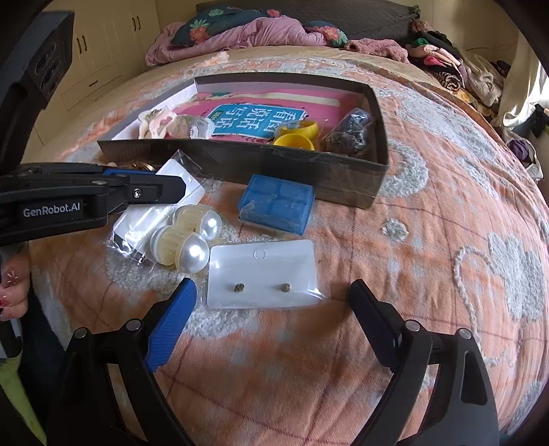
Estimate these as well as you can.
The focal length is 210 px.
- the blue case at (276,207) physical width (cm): 4.3
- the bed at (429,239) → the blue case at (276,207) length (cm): 11.0
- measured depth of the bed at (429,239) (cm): 11.8
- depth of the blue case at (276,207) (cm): 12.5
